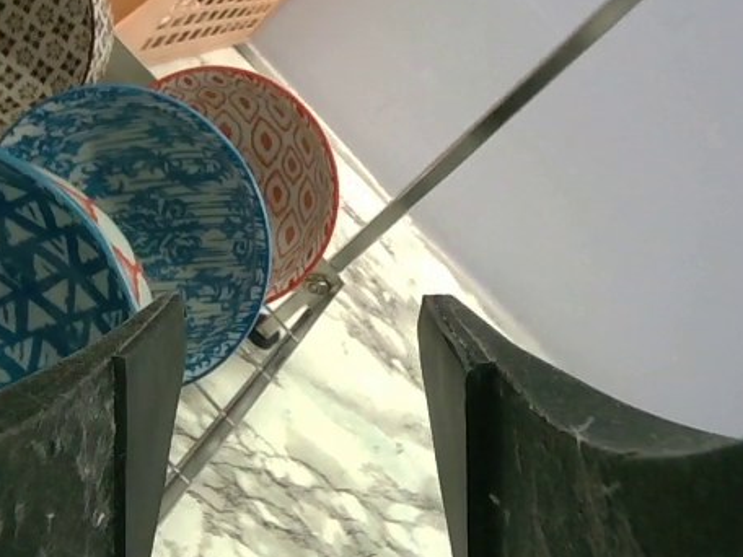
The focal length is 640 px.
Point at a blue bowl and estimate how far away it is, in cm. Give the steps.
Position in the image: (144, 153)
Edge pixels: (71, 90), (255, 321)
Size in the image = √((255 - 71)² + (321 - 90)²) = 295 px
Actual size ≈ 10.9 cm
Depth = focal length · actual size / size in the image = 640 · 10.9 / 295 = 23.6 cm
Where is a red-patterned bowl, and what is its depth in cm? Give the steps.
Position in the image: (285, 149)
Edge pixels: (216, 67), (319, 260)
Size in the image = √((319 - 216)² + (260 - 67)²) = 219 px
Actual size ≈ 10.2 cm
Depth = focal length · actual size / size in the image = 640 · 10.2 / 219 = 29.8 cm
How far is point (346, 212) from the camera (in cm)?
60.3
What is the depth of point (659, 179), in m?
0.640
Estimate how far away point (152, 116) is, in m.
0.233
